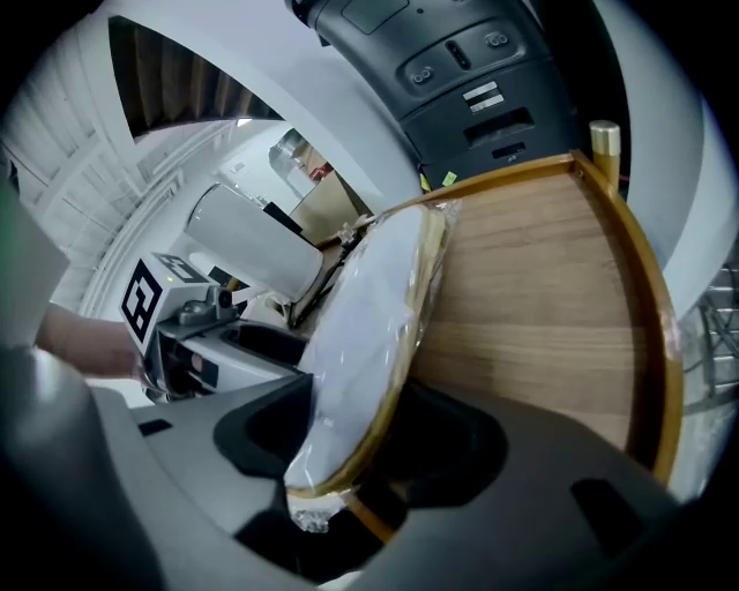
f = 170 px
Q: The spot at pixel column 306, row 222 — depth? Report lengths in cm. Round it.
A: It's about 84 centimeters away.
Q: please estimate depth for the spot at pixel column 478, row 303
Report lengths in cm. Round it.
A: Around 10 centimeters.
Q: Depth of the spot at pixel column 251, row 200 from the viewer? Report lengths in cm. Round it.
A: Somewhere near 253 centimeters.
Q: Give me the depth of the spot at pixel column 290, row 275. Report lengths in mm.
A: Estimated at 319 millimeters.
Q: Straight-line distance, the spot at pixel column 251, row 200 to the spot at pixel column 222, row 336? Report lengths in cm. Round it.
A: About 345 centimeters apart.
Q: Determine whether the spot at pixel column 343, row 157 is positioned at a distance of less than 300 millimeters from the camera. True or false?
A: False
